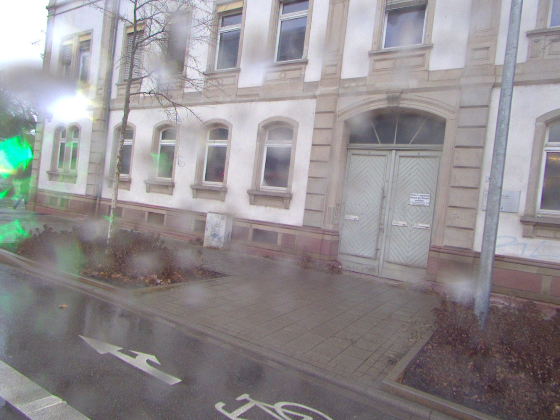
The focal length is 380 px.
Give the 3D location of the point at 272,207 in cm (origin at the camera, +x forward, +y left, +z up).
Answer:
(1089, 21, 6)

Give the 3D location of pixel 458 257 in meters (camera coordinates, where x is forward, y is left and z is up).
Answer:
(8.05, -3.85, -0.98)

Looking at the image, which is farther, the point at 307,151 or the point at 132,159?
the point at 132,159

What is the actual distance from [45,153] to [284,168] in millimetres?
13110

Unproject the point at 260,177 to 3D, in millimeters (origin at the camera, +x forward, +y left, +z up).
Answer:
(11352, 576, 939)

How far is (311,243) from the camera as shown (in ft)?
32.8

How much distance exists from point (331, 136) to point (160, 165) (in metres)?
7.11

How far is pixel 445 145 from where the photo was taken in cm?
885

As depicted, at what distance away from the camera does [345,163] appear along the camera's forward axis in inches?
399

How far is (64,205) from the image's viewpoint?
16.8 metres

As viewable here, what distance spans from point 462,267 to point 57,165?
17.3 meters

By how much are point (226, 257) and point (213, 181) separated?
3.07 m

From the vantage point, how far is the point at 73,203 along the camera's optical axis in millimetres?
16183

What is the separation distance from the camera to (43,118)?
58.6 feet

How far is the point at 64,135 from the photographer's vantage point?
58.1ft

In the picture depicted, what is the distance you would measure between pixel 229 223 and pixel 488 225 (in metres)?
6.88

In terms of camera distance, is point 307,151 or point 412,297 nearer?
point 412,297

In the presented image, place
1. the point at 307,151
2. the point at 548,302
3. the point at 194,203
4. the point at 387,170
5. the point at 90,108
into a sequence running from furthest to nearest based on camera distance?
the point at 90,108 → the point at 194,203 → the point at 307,151 → the point at 387,170 → the point at 548,302

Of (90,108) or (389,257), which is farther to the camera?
(90,108)

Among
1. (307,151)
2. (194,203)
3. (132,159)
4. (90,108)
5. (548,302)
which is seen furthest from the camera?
(90,108)

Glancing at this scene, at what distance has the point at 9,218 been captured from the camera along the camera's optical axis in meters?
14.2

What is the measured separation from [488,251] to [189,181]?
909 centimetres

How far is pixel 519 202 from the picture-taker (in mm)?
7606
